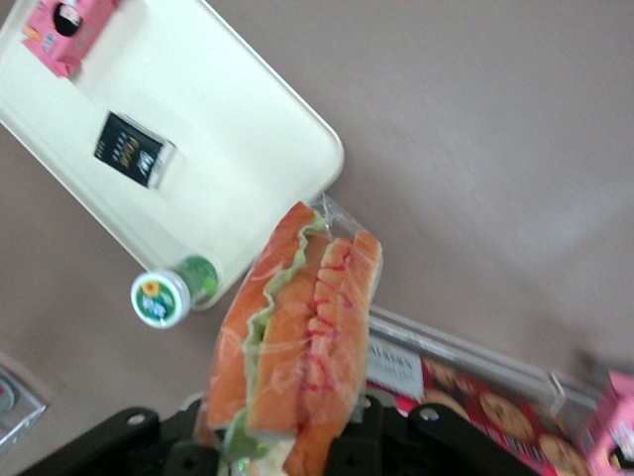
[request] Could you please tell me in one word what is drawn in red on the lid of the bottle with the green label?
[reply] Nothing
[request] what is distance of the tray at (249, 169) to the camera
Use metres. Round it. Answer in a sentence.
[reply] The camera is 0.41 metres from the tray at (249, 169).
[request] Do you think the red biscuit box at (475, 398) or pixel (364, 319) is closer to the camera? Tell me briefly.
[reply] Closer: pixel (364, 319)
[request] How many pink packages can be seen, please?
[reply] Two pink packages can be seen.
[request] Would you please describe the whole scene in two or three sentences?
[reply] A gripper with black fingers is at the bottom of the view, with a sandwich in clear plastic wrapping between them. Behind it, a white tray on a plain greyish-brown surface holds a small black box and a pink package, with a white-capped bottle at its edge. At the lower right are a red package with pictures of cookies and another pink package, and part of a clear container shows at the left edge.
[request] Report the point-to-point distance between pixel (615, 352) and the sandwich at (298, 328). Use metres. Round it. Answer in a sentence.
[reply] It's about 0.41 metres.
